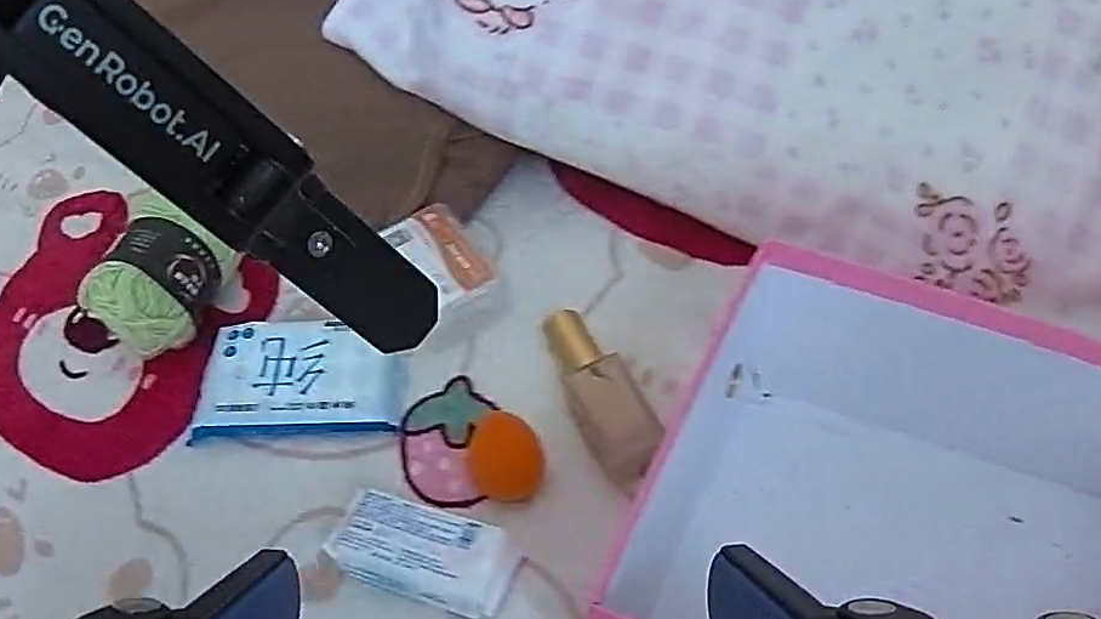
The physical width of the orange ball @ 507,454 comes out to 3.9cm.
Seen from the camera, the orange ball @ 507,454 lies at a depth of 45.0cm.
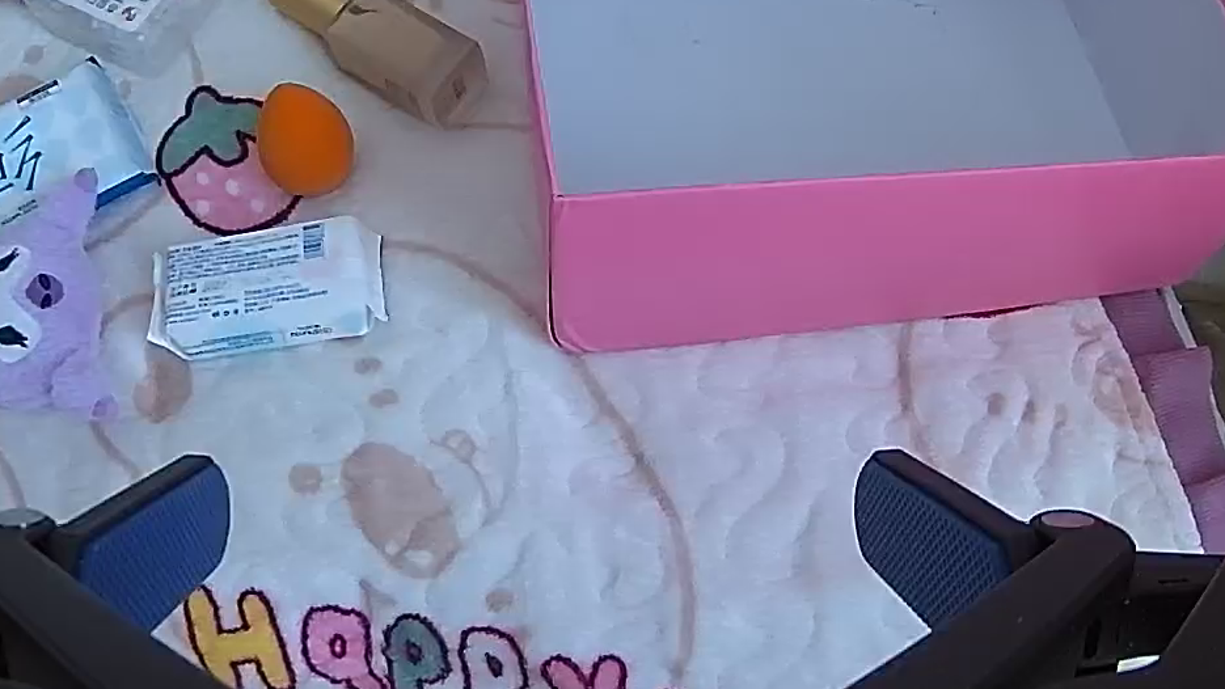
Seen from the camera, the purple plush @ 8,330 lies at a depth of 33.4cm.
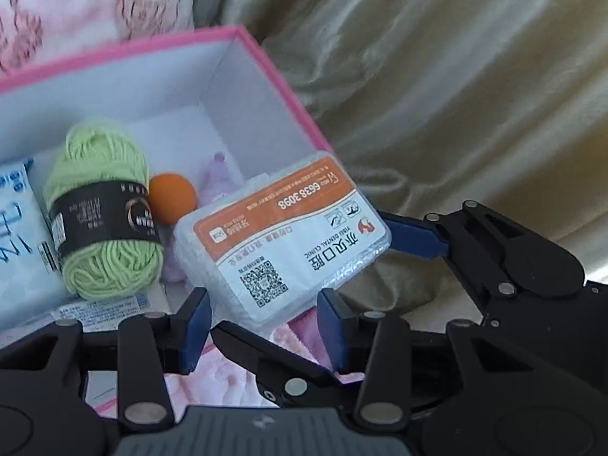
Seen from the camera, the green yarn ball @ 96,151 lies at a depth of 25.6cm.
